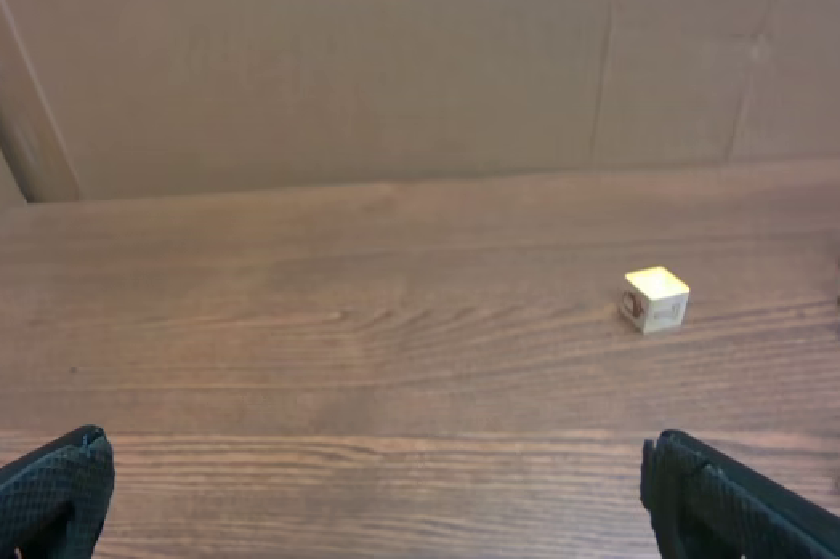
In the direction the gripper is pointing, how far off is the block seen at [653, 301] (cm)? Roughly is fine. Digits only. 23
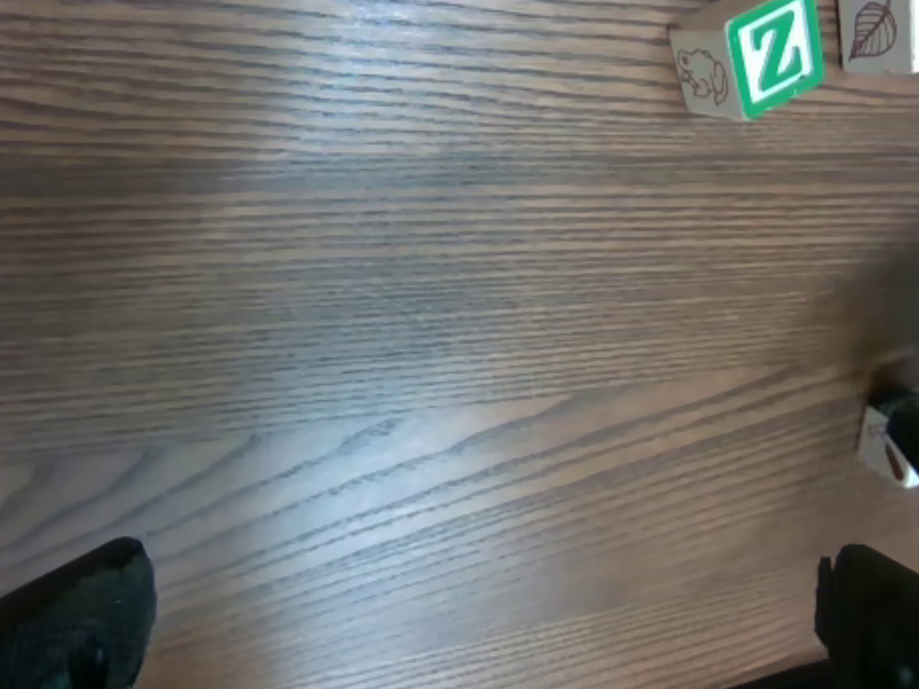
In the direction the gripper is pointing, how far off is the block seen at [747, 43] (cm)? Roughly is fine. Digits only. 14
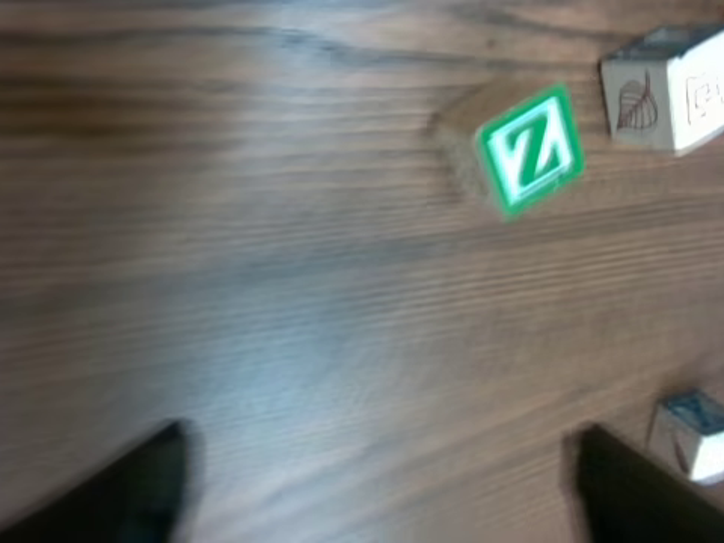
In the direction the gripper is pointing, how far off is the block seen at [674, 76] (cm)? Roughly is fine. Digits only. 9
